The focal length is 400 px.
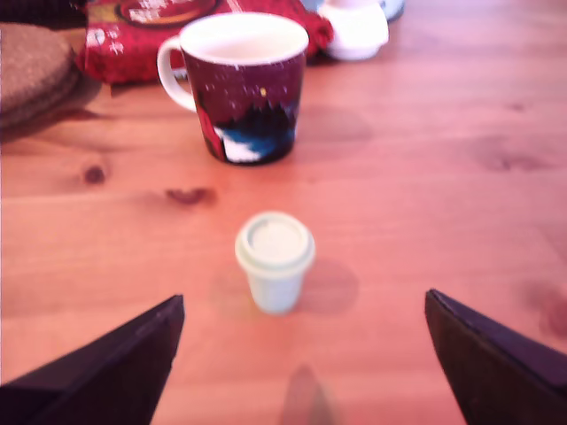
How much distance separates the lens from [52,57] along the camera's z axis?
0.35 metres

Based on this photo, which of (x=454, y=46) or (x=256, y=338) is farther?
(x=454, y=46)

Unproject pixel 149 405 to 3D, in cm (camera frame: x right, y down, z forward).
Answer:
(-3.6, 5.0, 10.6)

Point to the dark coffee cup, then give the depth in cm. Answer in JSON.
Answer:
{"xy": [243, 84], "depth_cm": 23.9}

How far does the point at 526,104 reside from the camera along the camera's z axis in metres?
0.36

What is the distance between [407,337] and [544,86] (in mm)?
333

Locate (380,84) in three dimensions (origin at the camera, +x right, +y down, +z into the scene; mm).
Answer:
(92, -128, 391)

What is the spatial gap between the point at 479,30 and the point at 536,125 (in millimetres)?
226

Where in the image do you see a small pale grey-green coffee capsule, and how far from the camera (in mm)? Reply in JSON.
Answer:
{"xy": [275, 259], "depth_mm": 175}

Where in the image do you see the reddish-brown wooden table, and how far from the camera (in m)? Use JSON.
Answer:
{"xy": [426, 178], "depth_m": 0.286}

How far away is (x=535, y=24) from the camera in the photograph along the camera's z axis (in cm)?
52.3

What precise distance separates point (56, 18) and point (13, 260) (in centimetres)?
37.3

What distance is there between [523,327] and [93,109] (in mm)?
353

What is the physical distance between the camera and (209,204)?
0.26 metres

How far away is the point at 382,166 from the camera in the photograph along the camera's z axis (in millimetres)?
296

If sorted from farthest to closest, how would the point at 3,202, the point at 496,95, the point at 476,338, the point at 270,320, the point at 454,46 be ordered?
the point at 454,46, the point at 496,95, the point at 3,202, the point at 270,320, the point at 476,338

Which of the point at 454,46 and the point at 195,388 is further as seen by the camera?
the point at 454,46

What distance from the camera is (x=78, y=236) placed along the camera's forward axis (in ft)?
0.79

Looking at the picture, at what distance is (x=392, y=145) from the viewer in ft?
1.03

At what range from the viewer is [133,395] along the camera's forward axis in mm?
97
